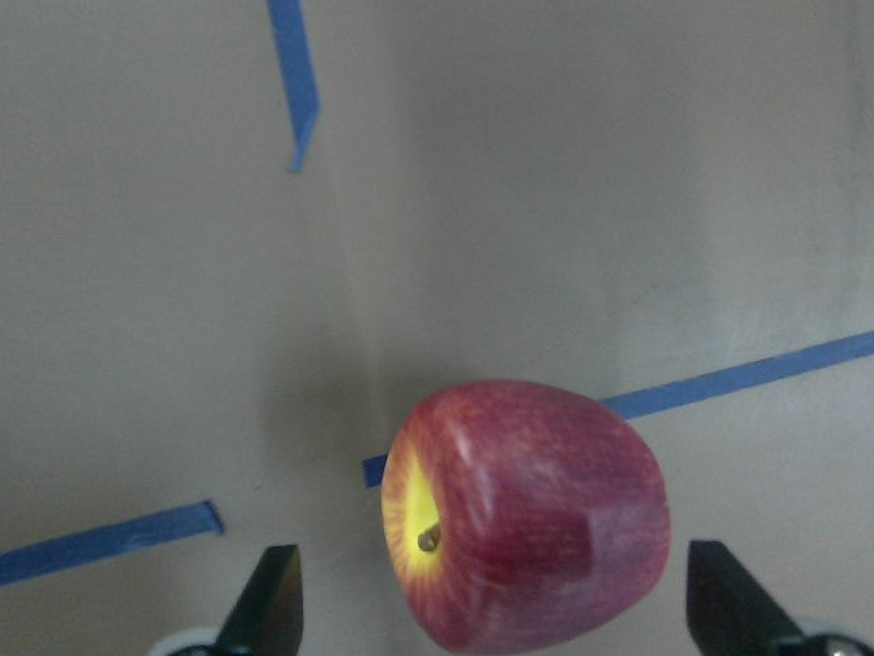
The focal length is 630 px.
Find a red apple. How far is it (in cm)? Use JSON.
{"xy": [526, 520], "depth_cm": 15.5}
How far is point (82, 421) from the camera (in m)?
0.187
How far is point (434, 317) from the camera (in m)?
0.213
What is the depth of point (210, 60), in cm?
18.8
